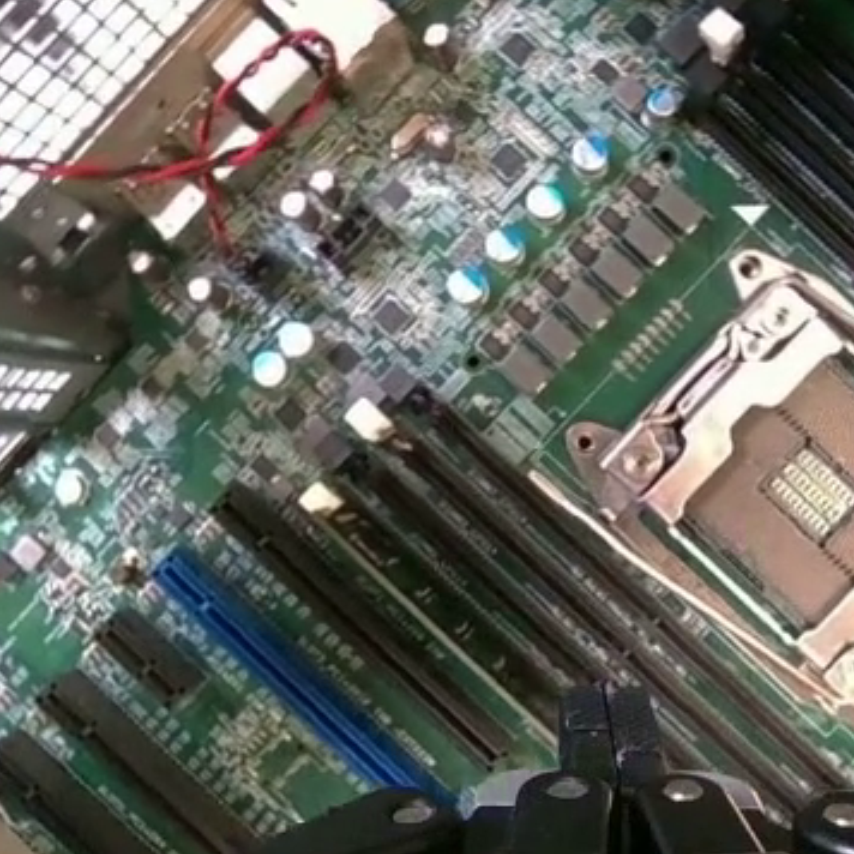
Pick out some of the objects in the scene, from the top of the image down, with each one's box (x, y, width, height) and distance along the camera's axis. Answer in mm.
1. black memory slot: [401, 391, 443, 410]; 222 mm
2. black memory slot: [369, 456, 447, 357]; 220 mm
3. black memory slot: [343, 456, 262, 230]; 219 mm
4. black memory slot: [317, 480, 259, 242]; 221 mm
5. black memory slot: [214, 485, 297, 280]; 215 mm
6. blue expansion slot: [154, 547, 302, 257]; 215 mm
7. black memory slot: [94, 609, 110, 94]; 216 mm

